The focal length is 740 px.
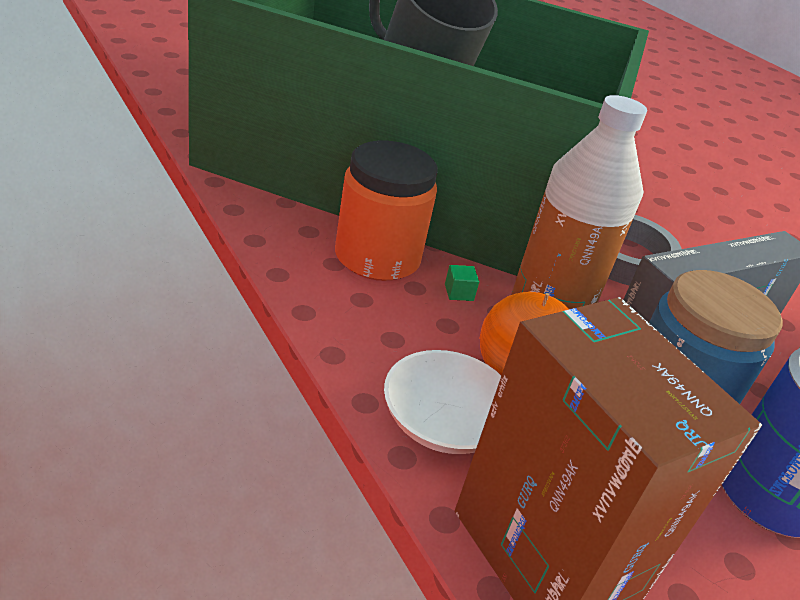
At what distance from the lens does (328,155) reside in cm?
67.4

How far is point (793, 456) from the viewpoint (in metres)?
0.45

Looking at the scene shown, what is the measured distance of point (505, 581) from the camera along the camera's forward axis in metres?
0.42

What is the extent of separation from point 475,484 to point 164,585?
0.84 m

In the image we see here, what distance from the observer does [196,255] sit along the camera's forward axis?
5.740 feet

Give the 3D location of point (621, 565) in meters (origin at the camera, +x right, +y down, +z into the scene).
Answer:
(0.108, 0.130, 0.362)

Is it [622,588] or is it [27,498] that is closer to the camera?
[622,588]

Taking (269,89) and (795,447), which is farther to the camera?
(269,89)

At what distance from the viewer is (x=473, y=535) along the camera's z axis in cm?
44.3

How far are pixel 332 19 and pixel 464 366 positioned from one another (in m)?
0.52

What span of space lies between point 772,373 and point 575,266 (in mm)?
213

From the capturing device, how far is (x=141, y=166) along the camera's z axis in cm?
202.2

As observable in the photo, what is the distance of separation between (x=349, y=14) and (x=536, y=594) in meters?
0.68

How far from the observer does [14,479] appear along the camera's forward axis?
1.20 metres

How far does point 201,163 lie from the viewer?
2.386 feet

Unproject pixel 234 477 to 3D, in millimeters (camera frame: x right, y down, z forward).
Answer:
(-284, 305, 1274)

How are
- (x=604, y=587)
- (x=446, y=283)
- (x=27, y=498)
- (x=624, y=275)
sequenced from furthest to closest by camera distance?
(x=27, y=498) → (x=624, y=275) → (x=446, y=283) → (x=604, y=587)
